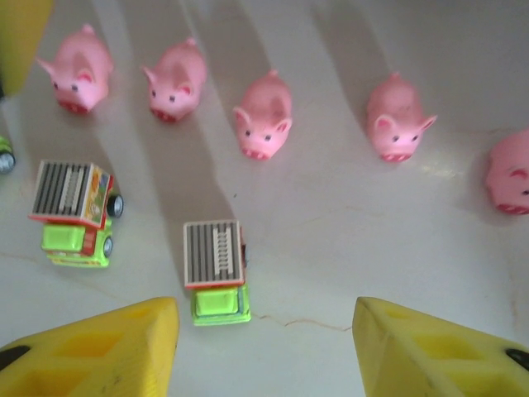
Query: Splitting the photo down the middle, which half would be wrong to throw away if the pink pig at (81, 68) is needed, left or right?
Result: left
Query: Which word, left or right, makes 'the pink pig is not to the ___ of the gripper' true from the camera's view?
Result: right
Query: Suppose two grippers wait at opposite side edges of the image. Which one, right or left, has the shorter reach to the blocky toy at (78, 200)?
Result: left
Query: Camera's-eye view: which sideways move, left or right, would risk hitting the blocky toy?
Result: left
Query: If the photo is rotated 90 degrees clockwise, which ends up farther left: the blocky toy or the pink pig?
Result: the blocky toy
